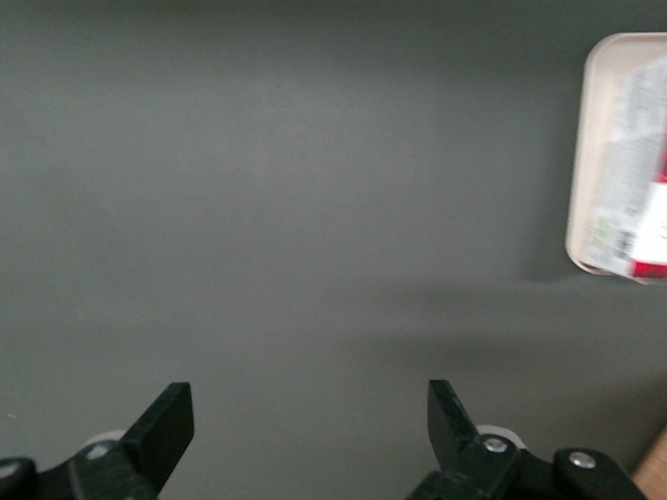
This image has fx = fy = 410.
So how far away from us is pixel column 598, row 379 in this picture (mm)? approx. 499 millimetres
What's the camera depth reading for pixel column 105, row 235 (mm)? approx. 536 millimetres
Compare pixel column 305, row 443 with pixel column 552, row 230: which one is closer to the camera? pixel column 552, row 230
